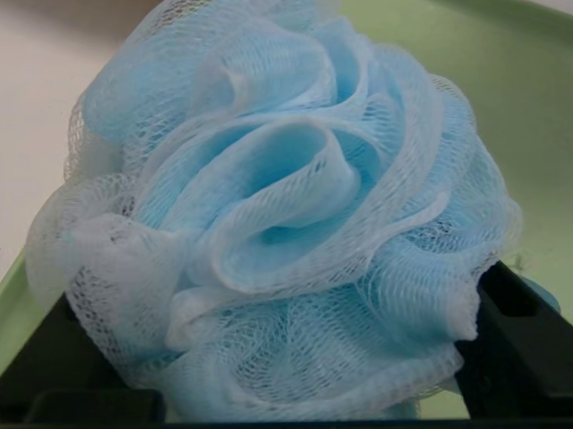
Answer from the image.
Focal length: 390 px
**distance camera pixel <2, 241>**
Roughly 6.1 inches

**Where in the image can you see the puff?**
<283, 226>

